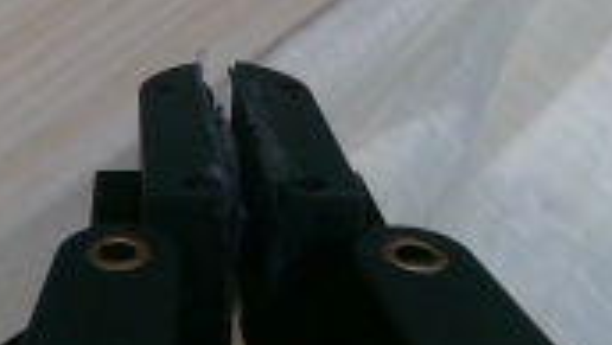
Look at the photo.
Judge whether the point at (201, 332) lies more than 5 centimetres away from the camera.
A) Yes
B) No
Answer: A
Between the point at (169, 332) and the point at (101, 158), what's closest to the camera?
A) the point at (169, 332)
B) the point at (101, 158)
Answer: A
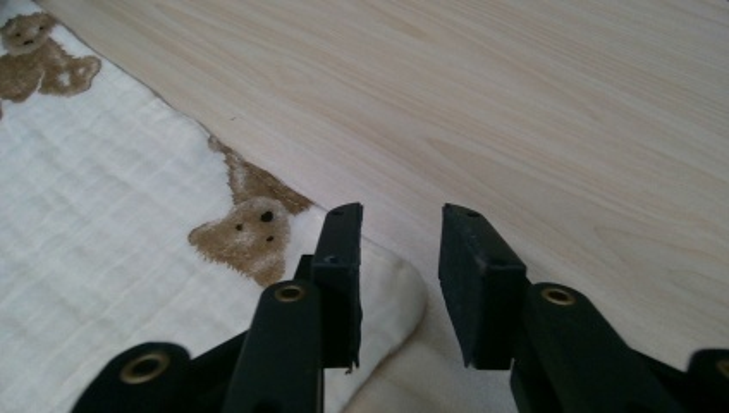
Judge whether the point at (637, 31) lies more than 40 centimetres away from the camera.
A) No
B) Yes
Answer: A
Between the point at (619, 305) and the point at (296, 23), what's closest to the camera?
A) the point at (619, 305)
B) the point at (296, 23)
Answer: A
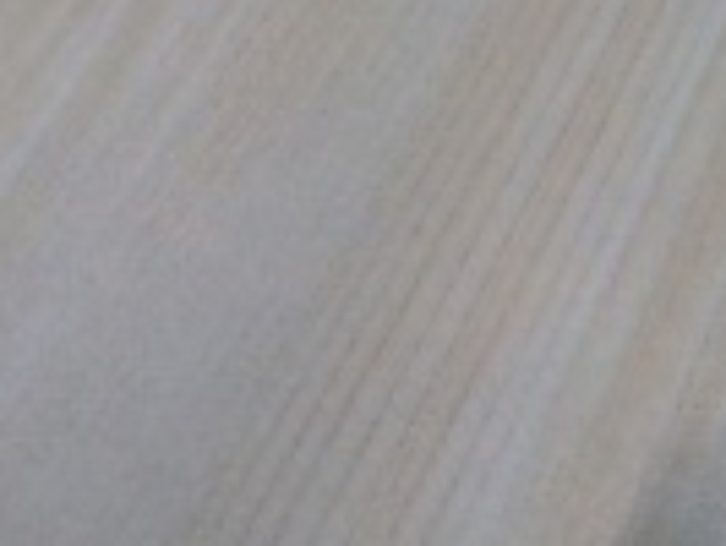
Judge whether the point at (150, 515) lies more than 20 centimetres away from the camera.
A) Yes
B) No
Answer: B
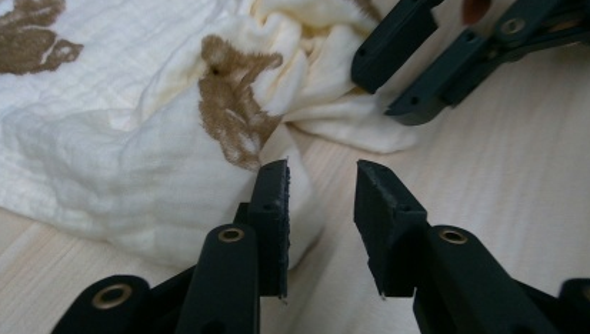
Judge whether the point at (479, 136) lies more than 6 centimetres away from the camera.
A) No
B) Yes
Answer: B
